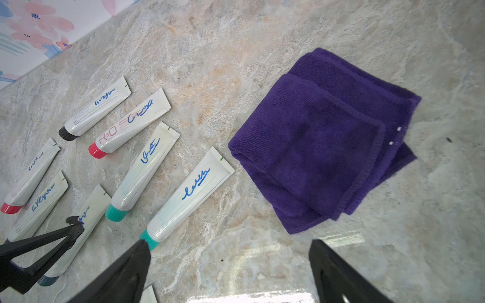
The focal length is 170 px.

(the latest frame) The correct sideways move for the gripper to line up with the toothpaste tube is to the left.
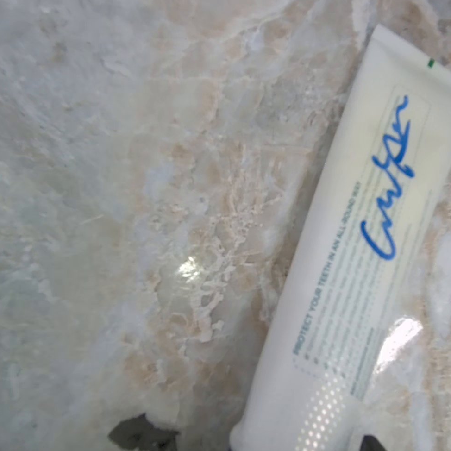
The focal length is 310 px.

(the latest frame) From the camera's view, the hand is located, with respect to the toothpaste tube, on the left.
